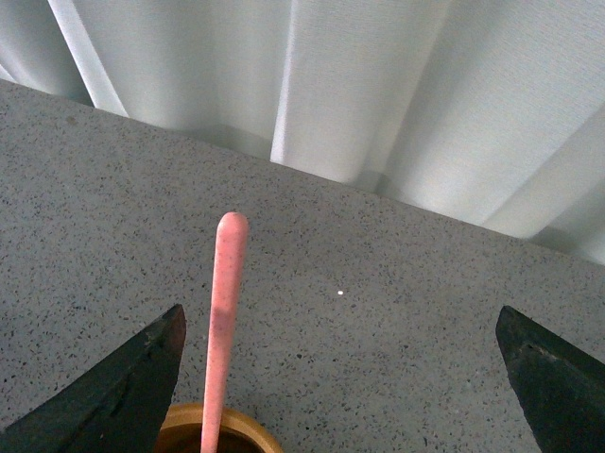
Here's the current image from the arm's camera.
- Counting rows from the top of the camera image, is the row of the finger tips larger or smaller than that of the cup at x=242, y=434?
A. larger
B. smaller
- B. smaller
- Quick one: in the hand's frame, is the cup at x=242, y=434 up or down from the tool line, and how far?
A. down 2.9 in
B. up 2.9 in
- A. down 2.9 in
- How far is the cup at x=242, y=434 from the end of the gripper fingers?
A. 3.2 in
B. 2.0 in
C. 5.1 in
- A. 3.2 in
